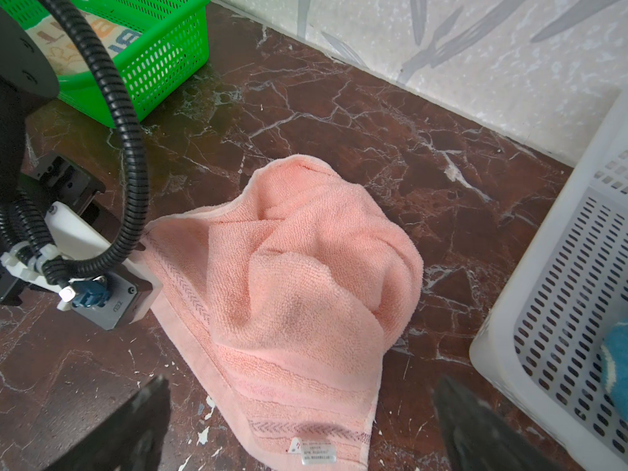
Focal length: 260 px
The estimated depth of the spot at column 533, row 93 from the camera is 37.3 cm.
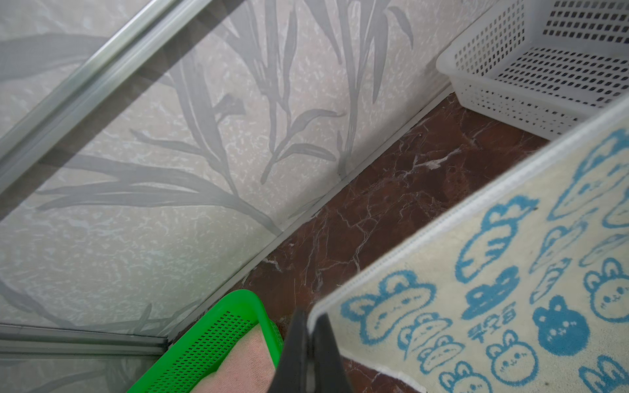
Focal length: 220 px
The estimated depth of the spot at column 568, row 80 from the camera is 38.0 cm.
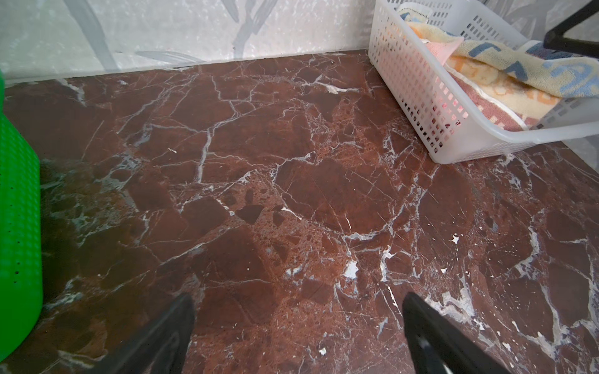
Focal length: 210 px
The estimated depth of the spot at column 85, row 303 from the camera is 18.3 cm.
